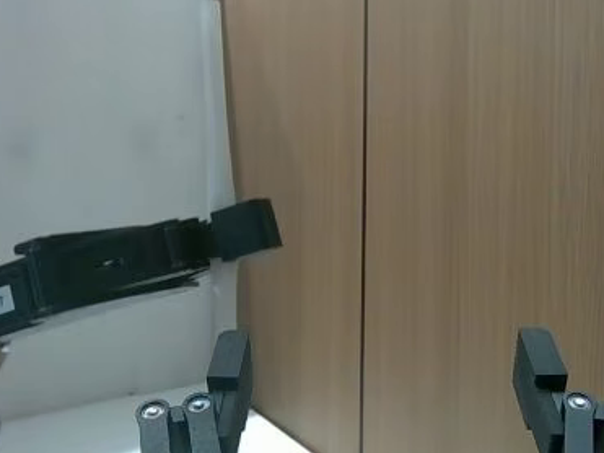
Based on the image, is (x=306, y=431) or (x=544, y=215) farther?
(x=306, y=431)

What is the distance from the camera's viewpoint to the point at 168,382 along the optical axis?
915 millimetres

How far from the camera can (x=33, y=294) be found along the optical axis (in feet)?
0.690

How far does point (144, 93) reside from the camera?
0.835 metres

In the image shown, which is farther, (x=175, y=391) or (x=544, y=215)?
(x=175, y=391)

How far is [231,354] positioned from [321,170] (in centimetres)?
52.6

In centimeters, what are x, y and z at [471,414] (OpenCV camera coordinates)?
(13.9, 15.4, 52.0)

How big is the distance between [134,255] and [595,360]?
33.1cm

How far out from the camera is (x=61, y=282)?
0.679 ft

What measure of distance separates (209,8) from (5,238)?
38.9cm

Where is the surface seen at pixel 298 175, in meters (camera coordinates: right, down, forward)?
(-0.003, -0.058, 0.720)

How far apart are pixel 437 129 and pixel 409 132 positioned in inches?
1.41

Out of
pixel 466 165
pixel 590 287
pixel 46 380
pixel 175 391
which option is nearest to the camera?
pixel 590 287

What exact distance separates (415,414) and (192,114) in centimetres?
50.3

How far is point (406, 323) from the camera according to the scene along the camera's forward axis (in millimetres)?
582

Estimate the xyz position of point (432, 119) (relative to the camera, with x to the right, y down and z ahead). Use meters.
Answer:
(0.110, -0.090, 0.531)

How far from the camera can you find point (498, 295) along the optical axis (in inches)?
19.01

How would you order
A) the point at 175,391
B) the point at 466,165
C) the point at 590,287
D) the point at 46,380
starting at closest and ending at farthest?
the point at 590,287
the point at 466,165
the point at 46,380
the point at 175,391

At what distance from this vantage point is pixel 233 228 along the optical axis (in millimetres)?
219

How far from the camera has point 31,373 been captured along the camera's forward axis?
0.815 m

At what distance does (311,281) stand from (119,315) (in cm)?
29.5

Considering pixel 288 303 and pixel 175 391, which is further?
pixel 175 391

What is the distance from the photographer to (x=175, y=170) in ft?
2.860
